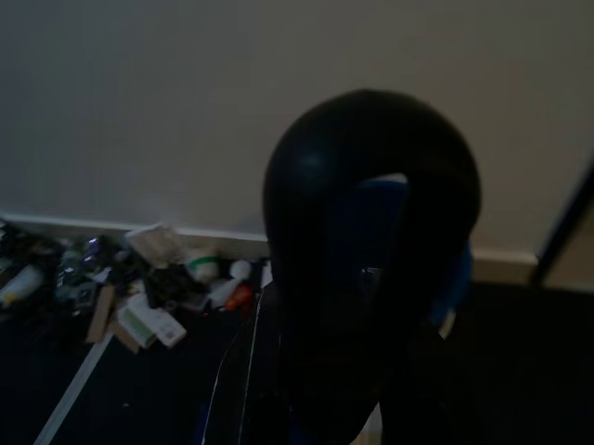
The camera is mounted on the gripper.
From where the picture was taken, the spot at pixel 56,241 is about 93 centimeters away.
From the lens, the spot at pixel 323,150 is about 4 centimeters away.
The distance from the spot at pixel 323,150 to the spot at pixel 164,228 is 78 centimeters.
In camera coordinates, the spot at pixel 90,314 has a depth of 80 centimeters.
The camera's distance to the spot at pixel 186,225 comes out to 82 centimeters.
Measured point to point, the spot at pixel 186,225 and the spot at pixel 56,241 are 37 centimeters apart.
Measured from the camera, the spot at pixel 200,270 is 78 centimeters away.
The spot at pixel 101,258 is at a depth of 86 centimeters.
